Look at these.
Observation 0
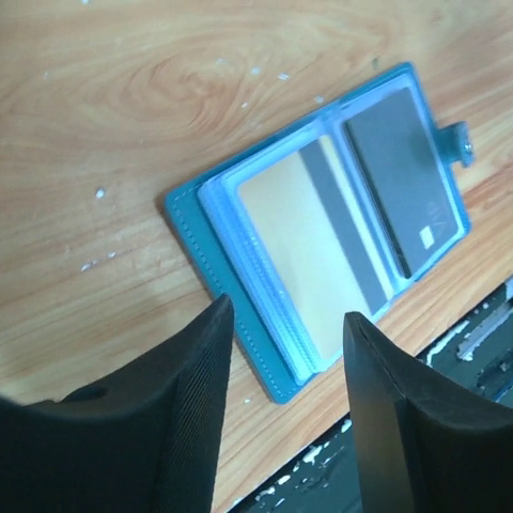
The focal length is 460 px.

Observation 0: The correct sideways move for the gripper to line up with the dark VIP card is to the right.
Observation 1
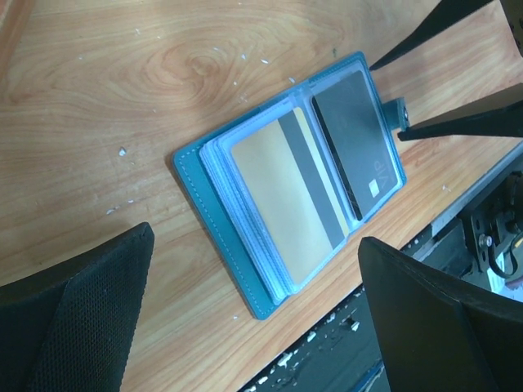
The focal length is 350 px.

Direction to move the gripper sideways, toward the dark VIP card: right.
